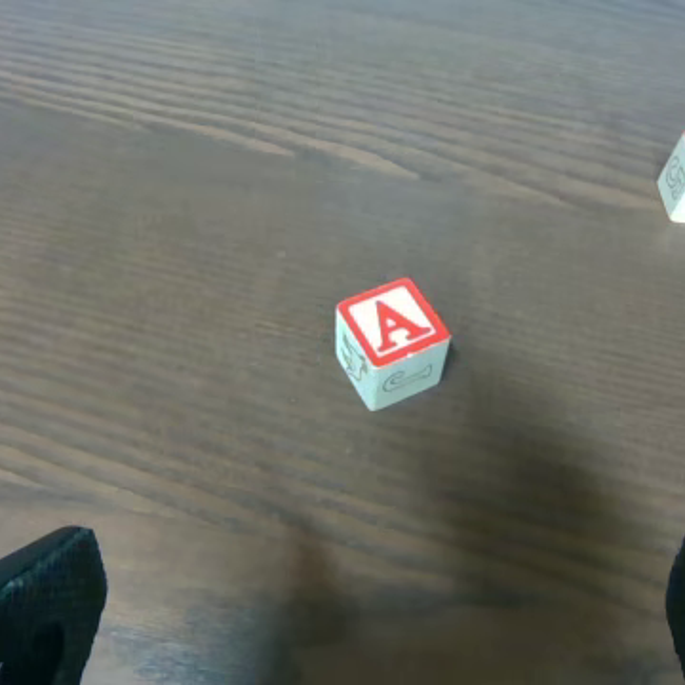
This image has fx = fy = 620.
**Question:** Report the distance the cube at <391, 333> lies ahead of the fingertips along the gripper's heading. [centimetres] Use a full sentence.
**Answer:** Measured along the approach axis, the fingertips are short of the cube at <391, 333> by 11.6cm.

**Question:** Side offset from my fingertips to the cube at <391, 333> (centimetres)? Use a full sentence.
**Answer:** The arm's lateral step to align the jaws with the cube at <391, 333> is 0.4cm to the right.

